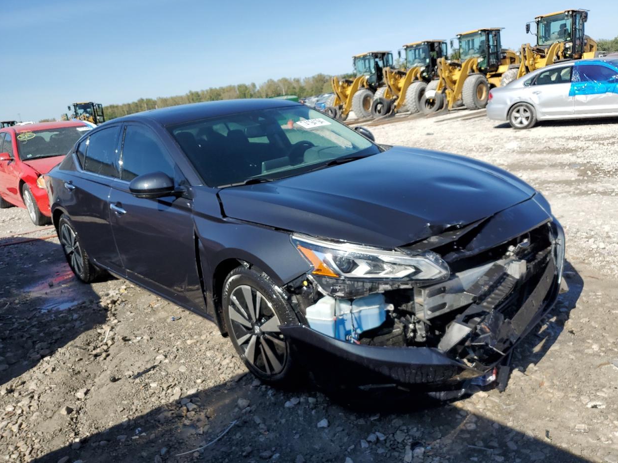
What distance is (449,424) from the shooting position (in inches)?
107

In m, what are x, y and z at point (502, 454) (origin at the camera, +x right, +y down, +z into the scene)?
(0.89, 1.03, 2.47)

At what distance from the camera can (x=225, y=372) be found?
3.52 metres

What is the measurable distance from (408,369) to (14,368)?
306 cm

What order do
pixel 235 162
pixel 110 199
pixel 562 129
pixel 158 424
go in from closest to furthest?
pixel 158 424, pixel 235 162, pixel 110 199, pixel 562 129

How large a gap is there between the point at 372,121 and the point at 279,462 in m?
20.7

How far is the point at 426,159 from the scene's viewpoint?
147 inches

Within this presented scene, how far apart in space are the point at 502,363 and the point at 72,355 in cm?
307

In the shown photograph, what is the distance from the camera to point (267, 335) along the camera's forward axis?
9.97ft

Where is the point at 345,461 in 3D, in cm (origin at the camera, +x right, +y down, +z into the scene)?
(17, 110, 257)

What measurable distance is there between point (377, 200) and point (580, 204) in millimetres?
4299

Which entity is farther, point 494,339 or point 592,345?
point 592,345

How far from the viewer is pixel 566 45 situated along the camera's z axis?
19.3 m

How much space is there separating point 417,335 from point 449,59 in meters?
22.4

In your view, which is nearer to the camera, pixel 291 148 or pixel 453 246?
pixel 453 246

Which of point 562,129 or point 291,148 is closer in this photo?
point 291,148

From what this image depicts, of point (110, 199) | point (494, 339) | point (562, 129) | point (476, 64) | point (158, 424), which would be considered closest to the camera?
point (494, 339)

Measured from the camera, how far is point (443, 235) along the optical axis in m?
2.63

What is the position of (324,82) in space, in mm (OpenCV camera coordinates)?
(1772, -17508, 63127)

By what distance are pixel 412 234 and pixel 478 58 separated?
19275mm

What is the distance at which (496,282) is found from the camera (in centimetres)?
269

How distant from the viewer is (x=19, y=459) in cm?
294

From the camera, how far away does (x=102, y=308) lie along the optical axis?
4920 millimetres
